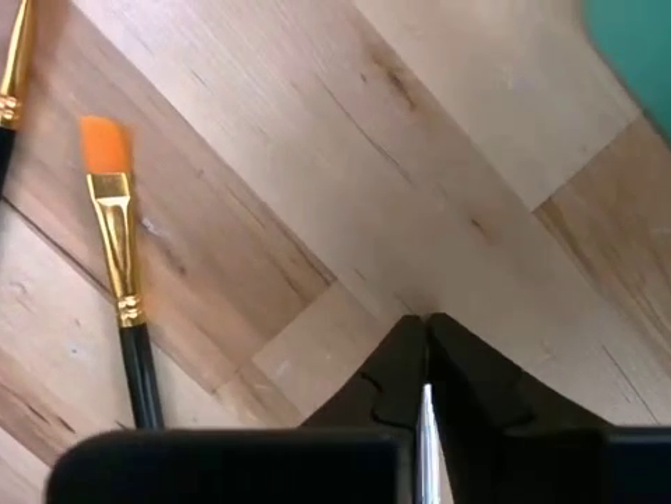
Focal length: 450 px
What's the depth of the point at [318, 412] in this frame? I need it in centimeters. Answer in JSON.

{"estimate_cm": 6.2}

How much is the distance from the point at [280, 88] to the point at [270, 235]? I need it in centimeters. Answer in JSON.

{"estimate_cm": 2.8}

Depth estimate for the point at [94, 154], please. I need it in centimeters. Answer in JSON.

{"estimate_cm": 9.1}

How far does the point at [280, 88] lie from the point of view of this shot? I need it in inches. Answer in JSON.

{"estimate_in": 3.4}

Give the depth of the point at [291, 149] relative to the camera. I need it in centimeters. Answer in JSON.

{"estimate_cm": 8.8}

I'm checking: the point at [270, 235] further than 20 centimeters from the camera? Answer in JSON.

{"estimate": false}

